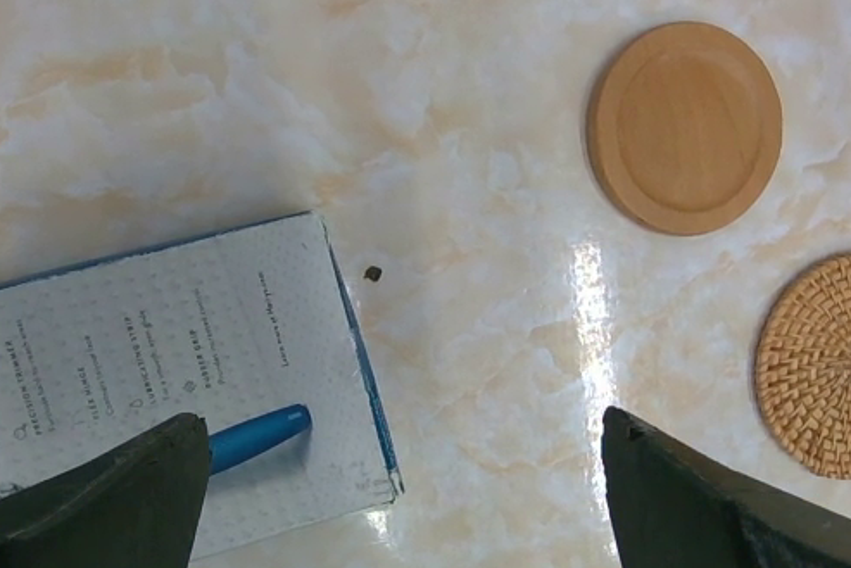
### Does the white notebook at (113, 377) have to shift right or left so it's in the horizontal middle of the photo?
Right

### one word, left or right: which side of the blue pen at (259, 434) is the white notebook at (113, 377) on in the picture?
Left

